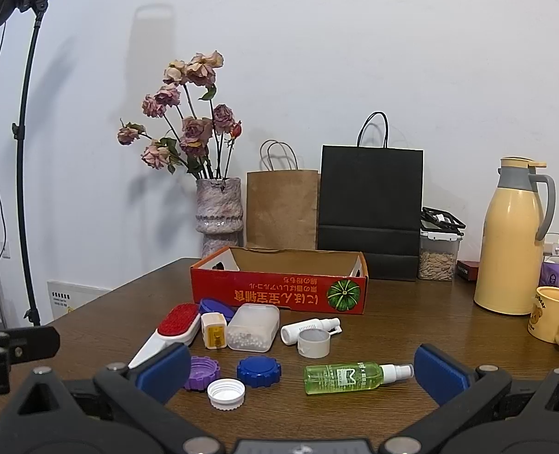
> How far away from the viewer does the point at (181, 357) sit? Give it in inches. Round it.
5 inches
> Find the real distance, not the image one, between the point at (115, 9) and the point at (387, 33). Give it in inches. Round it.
41 inches
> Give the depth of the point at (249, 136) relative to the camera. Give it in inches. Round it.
40 inches
